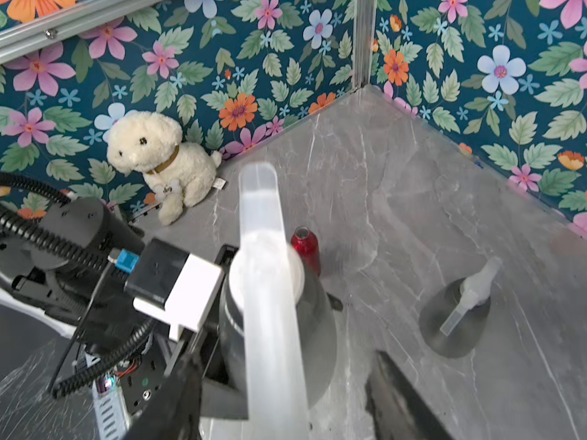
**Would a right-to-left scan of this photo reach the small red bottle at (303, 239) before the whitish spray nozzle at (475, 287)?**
no

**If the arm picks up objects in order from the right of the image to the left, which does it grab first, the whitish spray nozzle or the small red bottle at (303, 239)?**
the whitish spray nozzle

